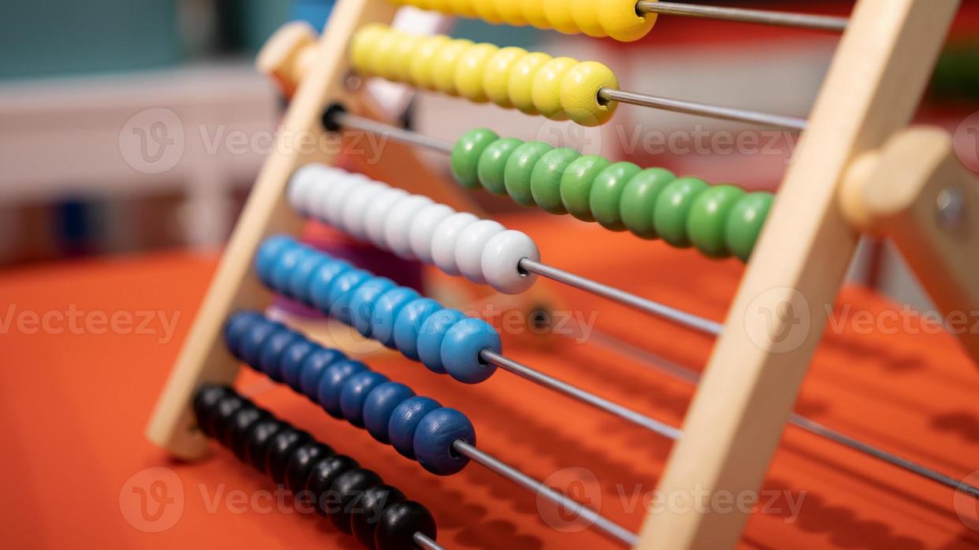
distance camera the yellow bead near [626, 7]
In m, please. 0.389
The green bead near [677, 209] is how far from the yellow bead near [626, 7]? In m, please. 0.057
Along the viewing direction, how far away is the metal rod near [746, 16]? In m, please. 0.365
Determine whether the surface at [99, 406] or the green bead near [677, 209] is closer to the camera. green bead near [677, 209]
